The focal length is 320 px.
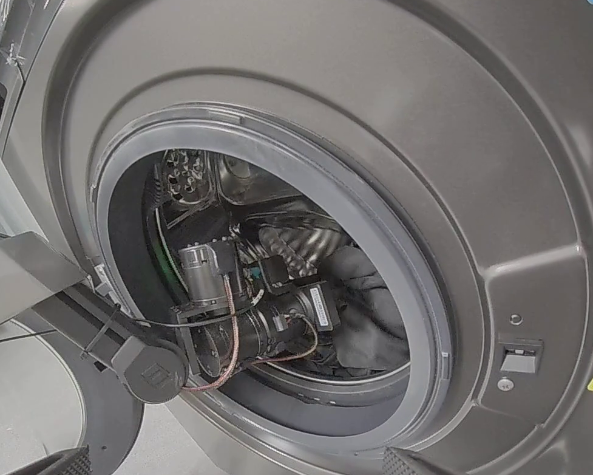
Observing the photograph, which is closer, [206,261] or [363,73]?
[363,73]

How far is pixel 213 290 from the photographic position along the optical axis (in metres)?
0.257

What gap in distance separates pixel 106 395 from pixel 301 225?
1.272 ft

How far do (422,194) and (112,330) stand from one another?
0.236 m

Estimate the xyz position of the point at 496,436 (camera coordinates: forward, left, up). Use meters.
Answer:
(0.155, -0.127, -0.111)

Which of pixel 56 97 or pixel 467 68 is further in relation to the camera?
pixel 56 97

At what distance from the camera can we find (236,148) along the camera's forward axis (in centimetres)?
14.9

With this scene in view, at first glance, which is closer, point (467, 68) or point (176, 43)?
point (467, 68)

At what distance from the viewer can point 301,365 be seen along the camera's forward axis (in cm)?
36.9

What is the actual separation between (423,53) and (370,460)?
28.2cm

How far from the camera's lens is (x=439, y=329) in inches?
5.64

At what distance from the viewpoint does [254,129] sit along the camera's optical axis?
0.142 meters

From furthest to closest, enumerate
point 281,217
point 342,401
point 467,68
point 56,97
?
point 281,217 > point 342,401 > point 56,97 > point 467,68

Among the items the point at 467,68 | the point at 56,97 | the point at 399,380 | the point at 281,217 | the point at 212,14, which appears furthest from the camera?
the point at 281,217

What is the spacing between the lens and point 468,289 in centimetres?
13.4

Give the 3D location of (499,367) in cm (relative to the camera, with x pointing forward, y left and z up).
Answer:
(13.9, -10.4, -5.9)

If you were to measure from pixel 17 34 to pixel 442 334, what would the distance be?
337 millimetres

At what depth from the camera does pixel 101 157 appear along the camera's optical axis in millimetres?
203

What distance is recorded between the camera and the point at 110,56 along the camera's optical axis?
0.155 m

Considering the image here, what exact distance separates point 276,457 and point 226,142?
0.358 m

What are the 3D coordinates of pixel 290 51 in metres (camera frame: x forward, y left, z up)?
(0.119, 0.000, 0.074)

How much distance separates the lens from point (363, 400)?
10.93 inches
